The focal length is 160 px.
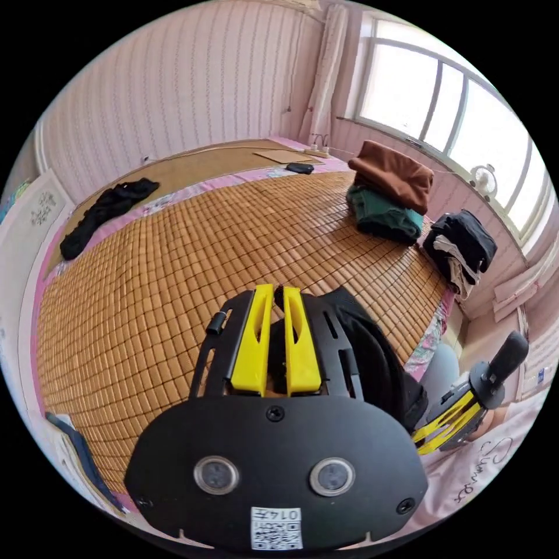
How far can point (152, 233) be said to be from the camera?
446mm

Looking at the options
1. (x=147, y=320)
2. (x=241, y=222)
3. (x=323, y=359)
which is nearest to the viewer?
(x=323, y=359)

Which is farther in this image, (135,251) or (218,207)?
(218,207)

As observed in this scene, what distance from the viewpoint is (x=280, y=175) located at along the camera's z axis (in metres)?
0.74

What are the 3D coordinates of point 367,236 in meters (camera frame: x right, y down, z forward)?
(0.306, -0.173, 0.523)

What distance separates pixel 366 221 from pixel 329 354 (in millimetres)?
576

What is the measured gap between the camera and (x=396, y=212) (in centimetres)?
41.4

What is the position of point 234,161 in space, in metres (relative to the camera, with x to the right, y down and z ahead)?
(-0.301, -0.784, 0.840)

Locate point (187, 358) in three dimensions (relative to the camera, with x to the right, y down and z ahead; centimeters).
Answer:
(-18.2, 14.0, 26.6)

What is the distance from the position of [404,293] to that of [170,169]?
143.8 centimetres

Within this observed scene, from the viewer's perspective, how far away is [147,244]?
0.41 meters

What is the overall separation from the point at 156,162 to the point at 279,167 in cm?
116.8

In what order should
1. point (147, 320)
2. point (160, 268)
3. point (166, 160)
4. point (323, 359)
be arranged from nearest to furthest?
point (323, 359), point (147, 320), point (160, 268), point (166, 160)

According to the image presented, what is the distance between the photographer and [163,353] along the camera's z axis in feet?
0.85

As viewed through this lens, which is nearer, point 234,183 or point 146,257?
point 146,257

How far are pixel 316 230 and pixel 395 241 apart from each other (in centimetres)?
32.3

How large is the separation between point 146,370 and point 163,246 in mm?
353

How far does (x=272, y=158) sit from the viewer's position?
89.3 cm

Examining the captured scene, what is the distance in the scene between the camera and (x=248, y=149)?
1.02 m

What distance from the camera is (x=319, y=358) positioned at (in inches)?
2.78

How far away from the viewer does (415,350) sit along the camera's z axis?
31.4cm

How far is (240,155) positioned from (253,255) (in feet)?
3.31
